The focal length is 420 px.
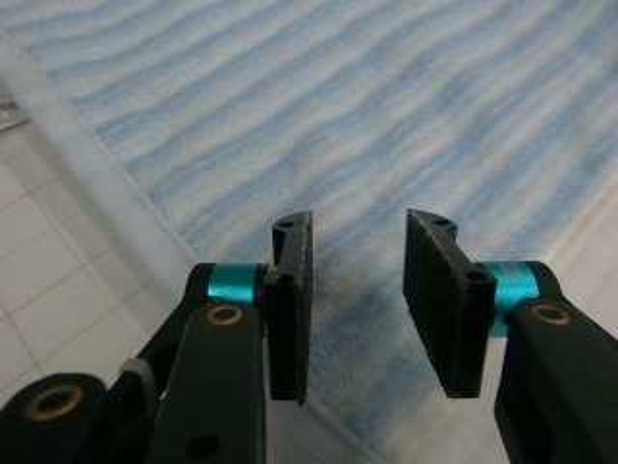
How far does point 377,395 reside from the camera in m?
0.11

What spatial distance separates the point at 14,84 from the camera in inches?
6.80

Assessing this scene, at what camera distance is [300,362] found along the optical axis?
78 mm

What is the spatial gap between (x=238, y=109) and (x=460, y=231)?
0.10 meters

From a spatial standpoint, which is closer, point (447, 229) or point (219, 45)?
point (447, 229)

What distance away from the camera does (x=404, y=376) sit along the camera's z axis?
0.12 meters

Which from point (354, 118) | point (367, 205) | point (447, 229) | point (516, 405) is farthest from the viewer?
point (354, 118)

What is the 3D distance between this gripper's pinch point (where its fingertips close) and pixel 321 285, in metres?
0.02

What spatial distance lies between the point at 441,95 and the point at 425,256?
0.11 metres

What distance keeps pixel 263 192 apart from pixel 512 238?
0.09m

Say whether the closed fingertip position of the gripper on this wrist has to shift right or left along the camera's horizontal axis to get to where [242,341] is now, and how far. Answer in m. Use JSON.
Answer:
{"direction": "left", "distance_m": 0.021}

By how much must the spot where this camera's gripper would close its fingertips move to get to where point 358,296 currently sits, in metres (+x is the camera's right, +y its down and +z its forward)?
(0.004, 0.013, 0.014)

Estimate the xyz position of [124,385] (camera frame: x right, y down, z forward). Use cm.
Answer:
(-2.7, 2.2, 6.1)

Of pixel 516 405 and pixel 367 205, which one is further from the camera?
pixel 367 205

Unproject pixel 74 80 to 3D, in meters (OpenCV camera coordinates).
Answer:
(-0.097, -0.063, 0.175)

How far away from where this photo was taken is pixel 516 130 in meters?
0.16

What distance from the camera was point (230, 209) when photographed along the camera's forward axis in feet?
0.47

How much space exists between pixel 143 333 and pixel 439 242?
8.7 cm

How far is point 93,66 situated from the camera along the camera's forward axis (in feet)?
0.59

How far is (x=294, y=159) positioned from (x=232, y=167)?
0.073 ft

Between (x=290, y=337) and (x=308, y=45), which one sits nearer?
(x=290, y=337)

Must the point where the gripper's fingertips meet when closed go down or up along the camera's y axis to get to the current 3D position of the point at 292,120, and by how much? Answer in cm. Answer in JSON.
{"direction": "up", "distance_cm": 5.0}

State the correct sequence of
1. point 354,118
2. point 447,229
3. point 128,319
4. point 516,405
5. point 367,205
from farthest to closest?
1. point 354,118
2. point 367,205
3. point 128,319
4. point 447,229
5. point 516,405

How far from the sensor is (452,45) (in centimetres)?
18.7

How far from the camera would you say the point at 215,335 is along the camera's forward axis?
64 millimetres

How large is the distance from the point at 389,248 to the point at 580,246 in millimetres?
64

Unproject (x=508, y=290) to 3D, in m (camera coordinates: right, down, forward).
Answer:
(0.035, 0.010, 0.073)
